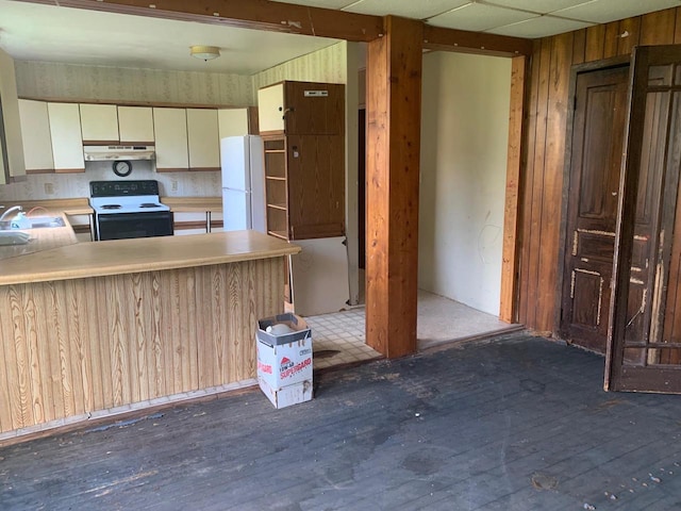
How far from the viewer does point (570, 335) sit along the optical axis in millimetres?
3973

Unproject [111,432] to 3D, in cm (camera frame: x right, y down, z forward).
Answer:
(-122, 94, 273)

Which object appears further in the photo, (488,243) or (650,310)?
(488,243)

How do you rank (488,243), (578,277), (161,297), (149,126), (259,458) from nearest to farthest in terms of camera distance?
1. (259,458)
2. (161,297)
3. (578,277)
4. (488,243)
5. (149,126)

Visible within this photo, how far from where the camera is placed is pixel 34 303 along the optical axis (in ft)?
8.71

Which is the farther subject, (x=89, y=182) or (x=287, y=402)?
(x=89, y=182)

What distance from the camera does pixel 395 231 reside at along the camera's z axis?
357 cm

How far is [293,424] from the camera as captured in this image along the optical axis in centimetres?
283

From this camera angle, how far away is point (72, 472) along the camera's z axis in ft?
7.88

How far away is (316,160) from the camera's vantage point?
446 centimetres

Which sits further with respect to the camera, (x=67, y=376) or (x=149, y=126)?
(x=149, y=126)

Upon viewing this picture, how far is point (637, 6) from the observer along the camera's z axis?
10.2 feet

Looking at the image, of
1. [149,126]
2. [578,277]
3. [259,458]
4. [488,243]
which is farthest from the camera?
[149,126]

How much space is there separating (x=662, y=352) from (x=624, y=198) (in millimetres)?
1156

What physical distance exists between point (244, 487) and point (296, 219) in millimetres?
2563

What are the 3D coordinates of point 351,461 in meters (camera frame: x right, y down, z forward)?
(0.05, 1.00, 2.49)

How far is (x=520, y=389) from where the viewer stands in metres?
3.24

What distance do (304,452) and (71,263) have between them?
5.16 ft

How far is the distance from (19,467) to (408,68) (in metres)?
3.15

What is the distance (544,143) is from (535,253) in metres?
0.88

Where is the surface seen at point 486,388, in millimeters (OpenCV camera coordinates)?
(927, 839, 3256)

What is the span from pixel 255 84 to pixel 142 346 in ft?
13.8

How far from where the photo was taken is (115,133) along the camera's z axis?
5504 mm
